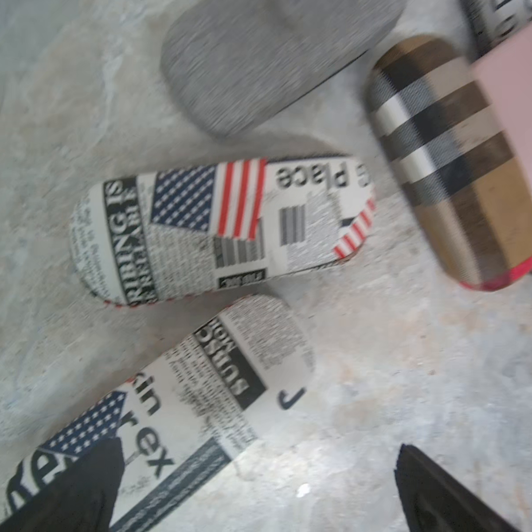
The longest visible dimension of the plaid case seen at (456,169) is 153 mm.
